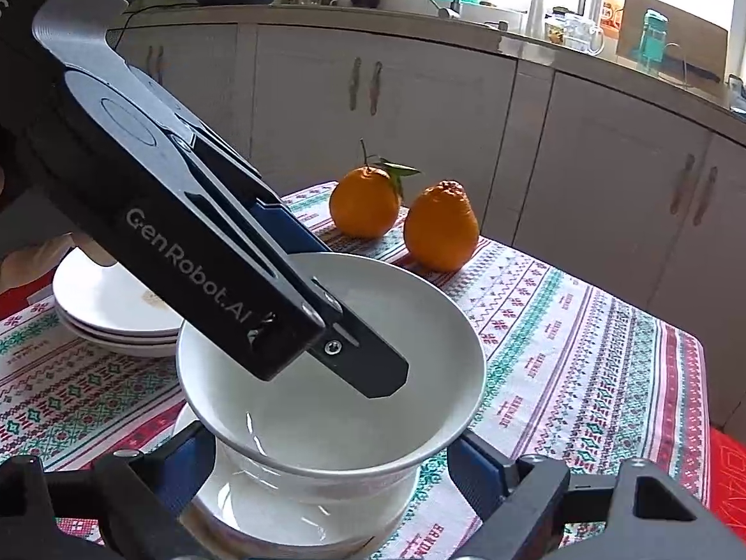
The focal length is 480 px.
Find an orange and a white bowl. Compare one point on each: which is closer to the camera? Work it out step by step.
Orange: pixel (442, 229), depth ≈ 46.4 cm
White bowl: pixel (335, 446), depth ≈ 16.6 cm
Compare the depths: 16.6 < 46.4
Closer: white bowl
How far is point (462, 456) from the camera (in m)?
0.125
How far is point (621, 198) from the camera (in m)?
0.906
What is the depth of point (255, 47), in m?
1.223
